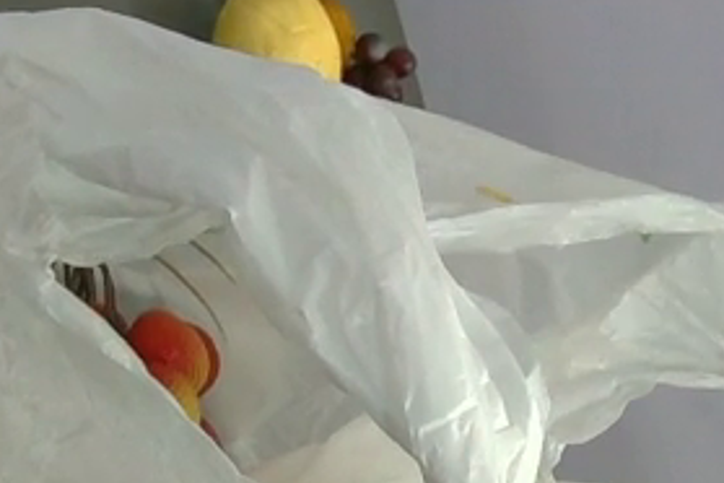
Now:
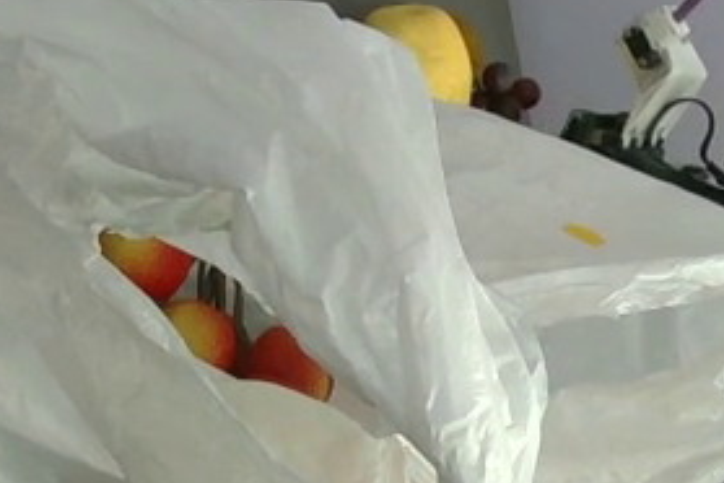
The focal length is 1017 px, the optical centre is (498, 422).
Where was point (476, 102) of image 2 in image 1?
[352, 77]
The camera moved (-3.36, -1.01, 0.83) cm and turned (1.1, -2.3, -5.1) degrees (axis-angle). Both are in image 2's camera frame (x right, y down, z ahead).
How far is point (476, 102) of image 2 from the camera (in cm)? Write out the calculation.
Match in image 1: (352, 77)
Lens distortion: small
Corrected for the turn = (352, 77) rotated by (-1.1, 2.3, 5.1) degrees = (424, 90)
Disparity in x = 424 - 476 = -52 px
Pixels from centre = 424 - 498 = -74 px
Depth = (focal length * move right - pixels from centre * move ahead) / disparity = (1017 * (-3.36) - (-74) * 0.83) / (-52) = (-3417.12 - (-61.42)) / (-52) = -3355.7 / (-52) = 64.5 cm
